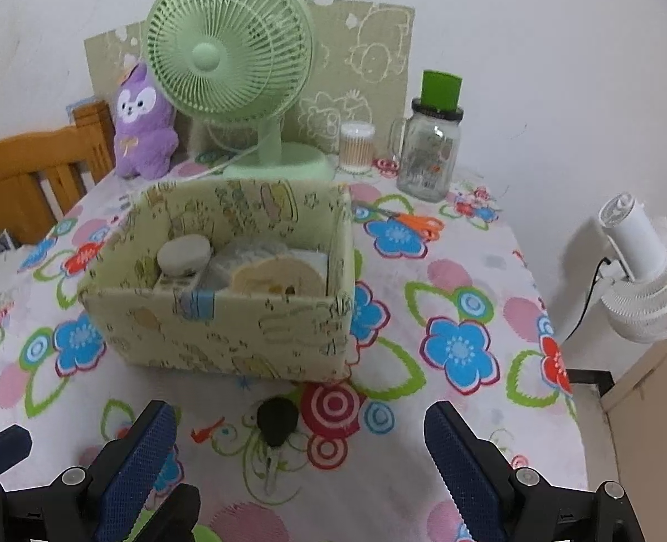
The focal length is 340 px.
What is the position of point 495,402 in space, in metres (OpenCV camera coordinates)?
(0.144, 0.109, 0.260)

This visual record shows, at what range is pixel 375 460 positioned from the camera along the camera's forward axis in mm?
222

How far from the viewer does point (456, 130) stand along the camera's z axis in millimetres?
422

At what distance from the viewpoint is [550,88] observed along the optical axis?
1.528ft

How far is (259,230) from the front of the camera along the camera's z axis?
34.1cm

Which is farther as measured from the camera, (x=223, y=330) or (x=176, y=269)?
(x=176, y=269)

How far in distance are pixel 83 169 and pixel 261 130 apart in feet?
1.623

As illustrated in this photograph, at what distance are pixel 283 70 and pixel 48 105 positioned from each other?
0.628m

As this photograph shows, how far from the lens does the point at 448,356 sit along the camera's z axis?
295 millimetres

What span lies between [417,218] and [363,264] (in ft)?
0.424

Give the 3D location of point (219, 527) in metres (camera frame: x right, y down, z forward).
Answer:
(-0.075, 0.173, 0.175)

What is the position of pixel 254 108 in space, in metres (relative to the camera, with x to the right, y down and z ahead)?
(-0.089, -0.196, 0.371)

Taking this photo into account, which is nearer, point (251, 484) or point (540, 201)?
point (251, 484)

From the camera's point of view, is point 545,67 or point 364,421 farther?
point 545,67

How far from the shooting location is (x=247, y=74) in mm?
322

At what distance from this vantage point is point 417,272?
1.231 feet

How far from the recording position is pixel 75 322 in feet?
0.965

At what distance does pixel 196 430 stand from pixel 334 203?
0.234m

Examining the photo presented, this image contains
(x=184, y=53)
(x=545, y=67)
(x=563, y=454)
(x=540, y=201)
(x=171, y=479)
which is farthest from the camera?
(x=540, y=201)

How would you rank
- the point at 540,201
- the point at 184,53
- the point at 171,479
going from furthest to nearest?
the point at 540,201 → the point at 184,53 → the point at 171,479

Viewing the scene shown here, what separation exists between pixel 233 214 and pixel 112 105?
1.614 ft

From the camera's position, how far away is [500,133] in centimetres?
54.8

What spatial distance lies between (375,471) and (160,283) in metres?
0.258
